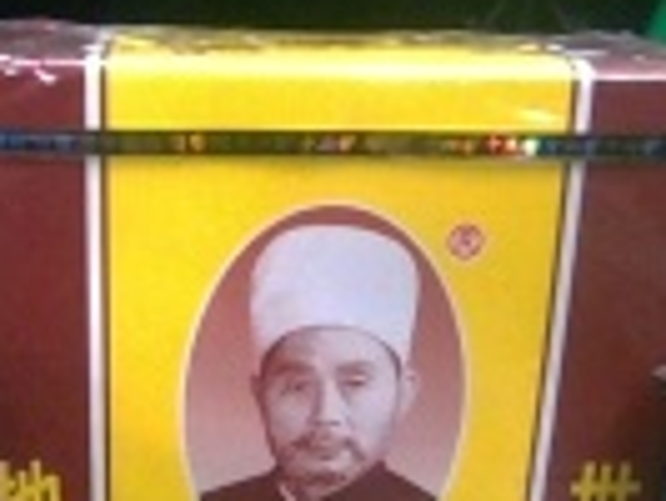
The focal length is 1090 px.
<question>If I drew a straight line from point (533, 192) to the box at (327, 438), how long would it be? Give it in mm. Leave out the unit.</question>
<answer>25</answer>
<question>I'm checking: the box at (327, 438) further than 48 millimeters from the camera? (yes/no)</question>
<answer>yes</answer>
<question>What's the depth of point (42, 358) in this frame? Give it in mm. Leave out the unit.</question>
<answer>83</answer>
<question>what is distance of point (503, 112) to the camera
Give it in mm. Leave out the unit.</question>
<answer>82</answer>
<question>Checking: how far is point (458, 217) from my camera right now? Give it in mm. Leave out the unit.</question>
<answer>84</answer>
